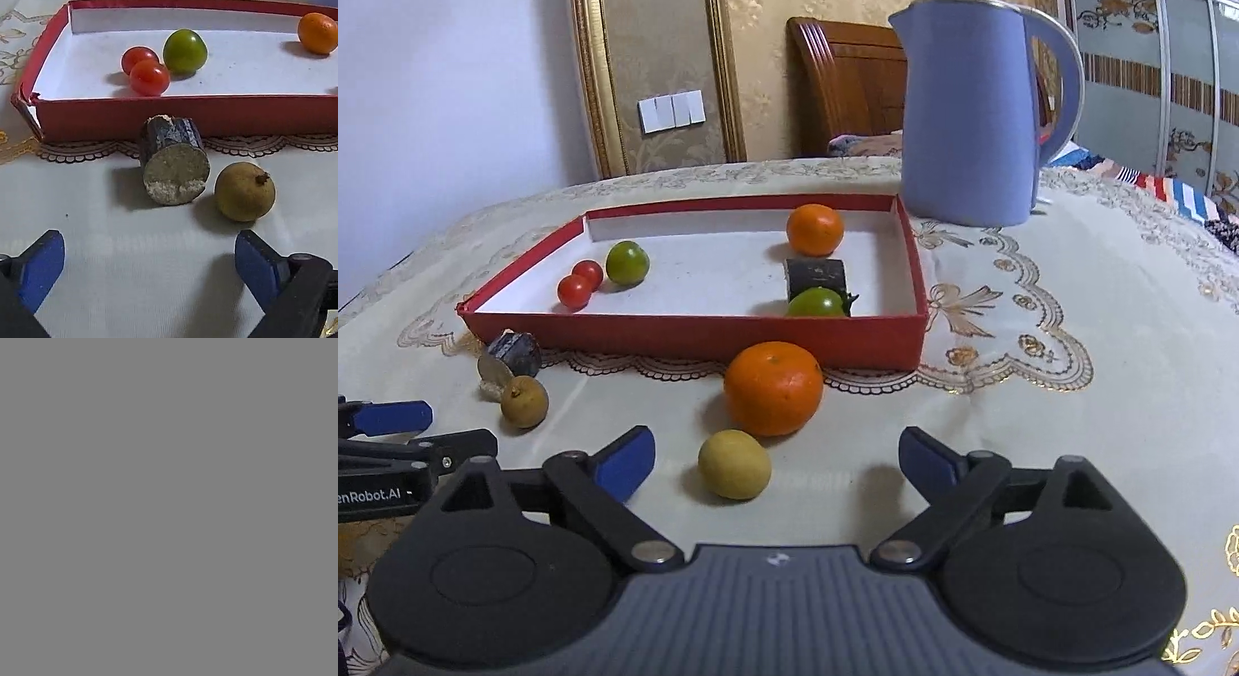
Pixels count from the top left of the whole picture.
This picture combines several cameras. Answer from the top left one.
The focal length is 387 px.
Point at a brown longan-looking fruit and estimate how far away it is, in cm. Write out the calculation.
Position in the image: (244, 192)
Edge pixels: (214, 192), (276, 192)
Size in the image = 276 - 214 = 62 px
Actual size ≈ 2.9 cm
Distance from the camera = focal length * actual size / size in the image = 387 * 2.9 / 62 = 18.1 cm
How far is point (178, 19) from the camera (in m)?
0.378
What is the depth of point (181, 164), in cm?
18.5
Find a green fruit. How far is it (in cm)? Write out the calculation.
Position in the image: (185, 51)
Edge pixels: (172, 32), (196, 72)
Size in the image = sqrt((196 - 172)^2 + (72 - 32)^2) = 47 px
Actual size ≈ 3.6 cm
Distance from the camera = focal length * actual size / size in the image = 387 * 3.6 / 47 = 29.6 cm
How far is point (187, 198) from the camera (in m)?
0.193
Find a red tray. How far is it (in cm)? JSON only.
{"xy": [237, 114], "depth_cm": 22.2}
